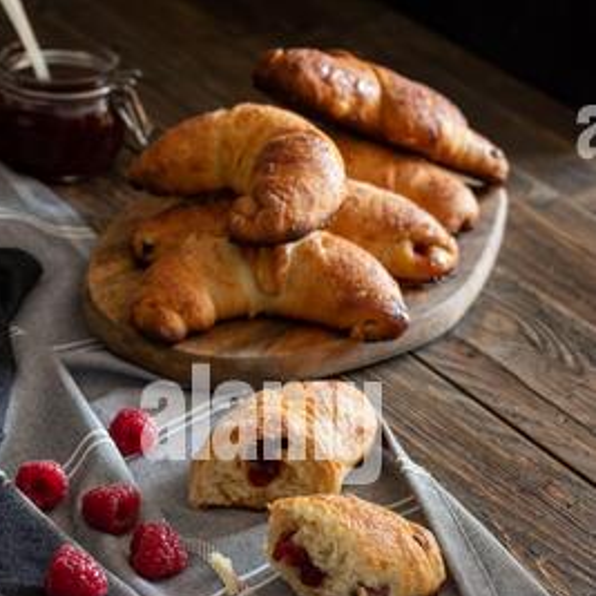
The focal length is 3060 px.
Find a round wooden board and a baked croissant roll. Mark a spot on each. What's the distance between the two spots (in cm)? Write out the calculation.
Round wooden board: pixel (277, 335), depth ≈ 130.1 cm
Baked croissant roll: pixel (351, 222), depth ≈ 132.0 cm
Gap across the image ≈ 5.9 cm
Depth gap = 132.0 - 130.1 = 1.9 cm
Distance = sqrt(gap across the image^2 + depth gap^2) = sqrt(5.9^2 + 1.9^2) = 6.2 cm
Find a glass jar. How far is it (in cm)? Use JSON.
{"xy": [63, 112], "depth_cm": 143.5}
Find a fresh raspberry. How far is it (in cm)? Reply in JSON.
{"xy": [74, 579], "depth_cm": 114.3}
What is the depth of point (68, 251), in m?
1.383
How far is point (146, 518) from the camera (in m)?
1.205
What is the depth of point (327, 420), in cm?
121.1
